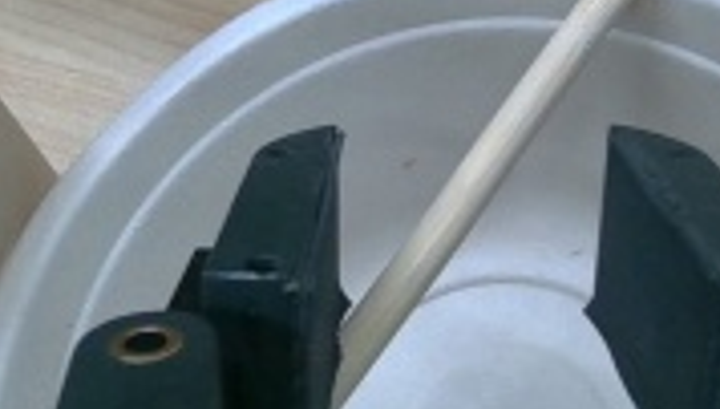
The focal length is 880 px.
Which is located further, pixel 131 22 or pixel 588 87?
pixel 131 22

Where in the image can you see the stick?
[556,83]

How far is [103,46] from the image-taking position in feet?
0.663

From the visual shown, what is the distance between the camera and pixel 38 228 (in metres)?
0.129

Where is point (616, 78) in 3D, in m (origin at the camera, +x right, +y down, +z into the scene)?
(0.041, -0.020, 0.136)

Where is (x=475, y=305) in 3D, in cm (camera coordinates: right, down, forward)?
(2.0, 1.8, 15.6)

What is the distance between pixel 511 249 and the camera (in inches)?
6.23

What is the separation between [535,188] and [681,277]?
8.0cm

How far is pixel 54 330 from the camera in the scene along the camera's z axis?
12.6 cm

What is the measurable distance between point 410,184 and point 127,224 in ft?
0.157

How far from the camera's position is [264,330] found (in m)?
0.073

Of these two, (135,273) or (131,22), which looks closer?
(135,273)

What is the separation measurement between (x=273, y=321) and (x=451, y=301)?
88mm

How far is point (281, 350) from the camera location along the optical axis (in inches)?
2.88

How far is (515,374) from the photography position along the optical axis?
0.490 feet

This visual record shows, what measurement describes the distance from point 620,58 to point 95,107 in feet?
0.381

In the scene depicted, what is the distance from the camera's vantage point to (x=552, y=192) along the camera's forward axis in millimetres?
155
